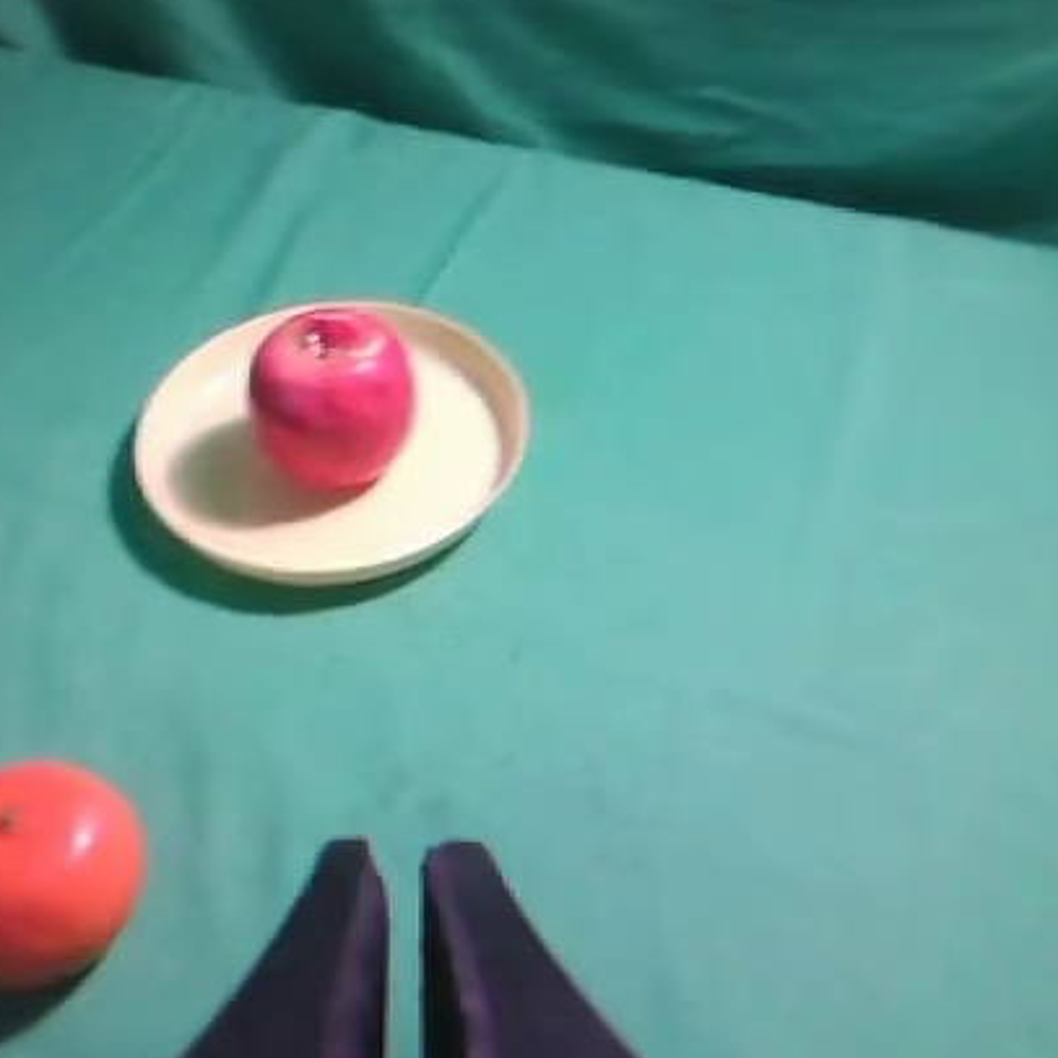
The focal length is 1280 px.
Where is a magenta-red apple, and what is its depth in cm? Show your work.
Location: (334, 396)
Endpoints: (332, 310), (332, 497)
Size in the image = 497 - 310 = 187 px
Real size ≈ 8.6 cm
Depth = focal length * real size / size in the image = 1280 * 8.6 / 187 = 58.9 cm
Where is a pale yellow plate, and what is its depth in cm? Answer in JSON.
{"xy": [451, 479], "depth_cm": 61.4}
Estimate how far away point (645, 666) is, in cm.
54.5
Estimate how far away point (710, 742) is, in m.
0.519
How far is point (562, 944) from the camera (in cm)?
45.5
